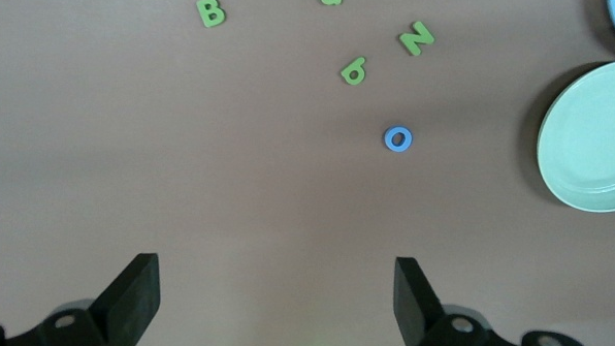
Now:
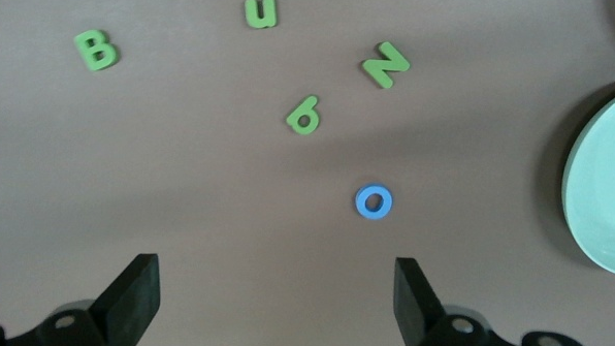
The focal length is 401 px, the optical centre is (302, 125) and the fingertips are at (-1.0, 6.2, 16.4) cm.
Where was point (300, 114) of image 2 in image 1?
[351, 70]
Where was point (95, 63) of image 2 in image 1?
[209, 22]
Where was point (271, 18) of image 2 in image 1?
out of view
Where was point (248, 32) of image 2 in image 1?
[320, 7]
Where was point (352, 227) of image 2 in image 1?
[380, 156]
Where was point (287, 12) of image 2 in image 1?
out of view
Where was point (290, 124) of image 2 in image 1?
[343, 76]
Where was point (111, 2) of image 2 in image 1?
out of view
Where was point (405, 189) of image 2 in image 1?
[421, 131]
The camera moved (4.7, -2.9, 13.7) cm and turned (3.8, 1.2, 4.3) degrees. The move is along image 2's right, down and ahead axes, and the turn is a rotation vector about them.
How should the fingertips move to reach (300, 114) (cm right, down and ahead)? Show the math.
In image 1: (351, 70)
Lens distortion: small
Corrected for the turn = (351, 70) rotated by (-3.8, -1.2, -4.3) degrees = (339, 94)
Parallax in x = 339 − 300 = 39 px
Pixels from centre = 339 − 302 = 37 px
Depth = (focal length × move right − pixels from centre × move ahead) ÷ parallax = (401 × 4.7 − 37 × 13.7) ÷ 39 = (1884.7 − 506.9) ÷ 39 = 1377.8 ÷ 39 = 35.3 cm
Right of the camera = (x − centre x) × depth ÷ focal length = (300 − 302) × 35.3 ÷ 401 = -0.2 cm
Down from the camera = (y − centre y) × depth ÷ focal length = (114 − 125) × 35.3 ÷ 401 = -1.0 cm
Offset = (right, down, depth) − fingertips = (-0.2, -1.0, 35.3) − (-1.0, 6.2, 16.4) = (0.8, -7.2, 18.9) cm
If I closed now, would that point be between the fingertips? no
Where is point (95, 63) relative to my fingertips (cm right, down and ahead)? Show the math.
In image 1: (209, 22)
Lens distortion: small
Corrected for the turn = (209, 22) rotated by (-3.8, -1.2, -4.3) degrees = (195, 57)
Parallax in x = 195 − 95 = 100 px
Pixels from centre = 195 − 302 = -107 px
Depth = (focal length × move right − pixels from centre × move ahead) ÷ parallax = (401 × 4.7 − (-107) × 13.7) ÷ 100 = (1884.7 − (-1465.9)) ÷ 100 = 3350.6 ÷ 100 = 33.5 cm
Right of the camera = (x − centre x) × depth ÷ focal length = (95 − 302) × 33.5 ÷ 401 = -17.3 cm
Down from the camera = (y − centre y) × depth ÷ focal length = (63 − 125) × 33.5 ÷ 401 = -5.2 cm
Offset = (right, down, depth) − fingertips = (-17.3, -5.2, 33.5) − (-1.0, 6.2, 16.4) = (-16.3, -11.4, 17.1) cm
If I closed now, would that point be between the fingertips? no
